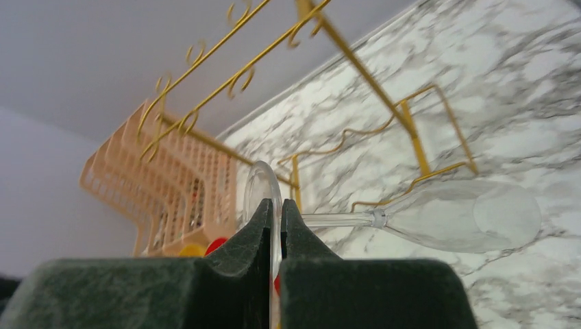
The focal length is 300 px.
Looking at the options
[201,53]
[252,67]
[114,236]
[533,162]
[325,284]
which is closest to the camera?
[325,284]

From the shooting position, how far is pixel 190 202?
0.792 meters

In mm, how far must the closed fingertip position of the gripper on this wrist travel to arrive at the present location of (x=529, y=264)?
358

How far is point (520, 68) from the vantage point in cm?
44.2

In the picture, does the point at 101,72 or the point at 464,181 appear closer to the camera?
the point at 464,181

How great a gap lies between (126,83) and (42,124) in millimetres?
332

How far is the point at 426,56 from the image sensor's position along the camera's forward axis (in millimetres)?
561

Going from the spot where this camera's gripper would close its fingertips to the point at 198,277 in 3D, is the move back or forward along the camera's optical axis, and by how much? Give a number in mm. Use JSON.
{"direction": "back", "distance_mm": 114}

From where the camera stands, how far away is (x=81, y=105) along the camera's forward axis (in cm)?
83.0

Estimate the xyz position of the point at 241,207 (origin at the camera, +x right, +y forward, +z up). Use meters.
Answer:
(-0.126, 0.741, -0.102)

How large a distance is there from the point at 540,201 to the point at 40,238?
3.424 feet

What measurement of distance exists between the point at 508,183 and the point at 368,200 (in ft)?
0.668

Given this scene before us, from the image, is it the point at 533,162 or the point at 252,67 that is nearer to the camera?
the point at 533,162

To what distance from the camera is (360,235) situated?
50.1 cm

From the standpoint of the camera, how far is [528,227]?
0.356 m

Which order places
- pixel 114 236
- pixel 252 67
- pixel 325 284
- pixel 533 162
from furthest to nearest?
pixel 114 236
pixel 252 67
pixel 533 162
pixel 325 284

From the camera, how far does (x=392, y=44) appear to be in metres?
0.633

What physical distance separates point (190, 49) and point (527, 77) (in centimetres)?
65.9

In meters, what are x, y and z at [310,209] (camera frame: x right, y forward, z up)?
(0.036, 0.595, -0.086)

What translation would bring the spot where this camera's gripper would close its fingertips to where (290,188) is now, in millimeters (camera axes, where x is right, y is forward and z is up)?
(1, 503, -29)

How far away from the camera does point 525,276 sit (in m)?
0.343

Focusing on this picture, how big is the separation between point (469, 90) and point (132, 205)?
0.885 metres

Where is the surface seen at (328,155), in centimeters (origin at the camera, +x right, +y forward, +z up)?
(7.6, 62.0, 2.2)

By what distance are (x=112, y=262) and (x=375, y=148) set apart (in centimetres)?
54.9

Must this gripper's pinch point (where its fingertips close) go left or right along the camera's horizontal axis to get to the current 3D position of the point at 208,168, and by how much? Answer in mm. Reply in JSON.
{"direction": "left", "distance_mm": 204}

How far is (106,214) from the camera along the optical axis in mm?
903

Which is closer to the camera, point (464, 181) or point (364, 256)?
point (464, 181)
